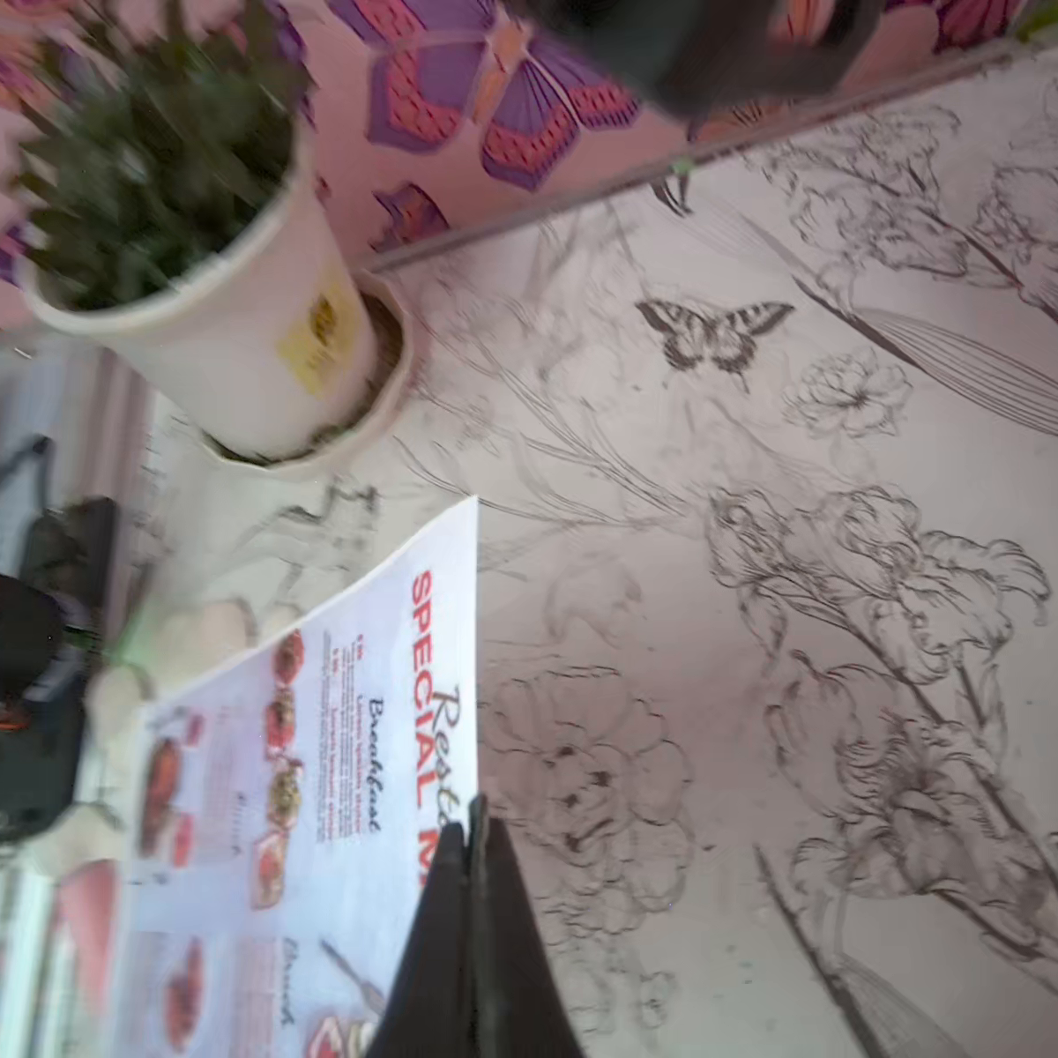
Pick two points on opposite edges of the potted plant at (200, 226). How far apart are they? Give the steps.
True size ≈ 15.8 cm
Opposite edges: (20, 274), (315, 197)
Apparent size = √((315 - 20)² + (274 - 197)²) = 305 px
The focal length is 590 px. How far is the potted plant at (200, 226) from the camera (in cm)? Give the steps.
Depth = focal length · true size / apparent size = 590 · 15.8 / 305 = 30.6 cm
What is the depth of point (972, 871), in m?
0.229
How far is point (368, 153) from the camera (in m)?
0.466
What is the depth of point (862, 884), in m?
0.235
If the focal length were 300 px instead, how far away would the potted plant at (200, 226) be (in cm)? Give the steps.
Depth = focal length · true size / apparent size = 300 · 15.8 / 305 = 15.5 cm
